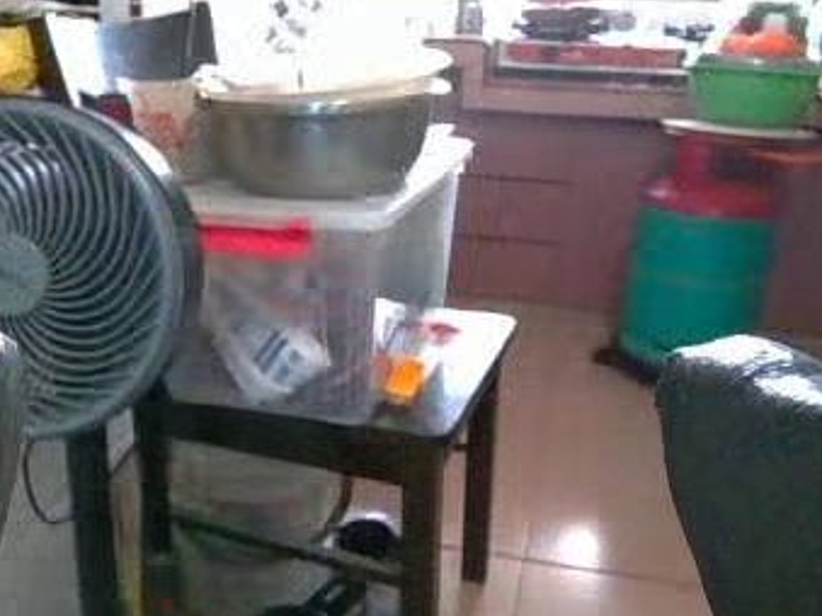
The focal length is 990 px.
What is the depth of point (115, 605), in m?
0.932
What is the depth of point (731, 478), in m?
0.088
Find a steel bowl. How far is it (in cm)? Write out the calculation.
Location: (297, 146)
Opposite edges: (208, 153), (423, 137)
Span in pixels = √((423 - 208)² + (153 - 137)²) = 216 px
Physical span ≈ 23.0 cm
Depth = focal length × physical span / span in pixels = 990 × 23.0 / 216 = 105.4 cm
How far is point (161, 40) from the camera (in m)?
1.225
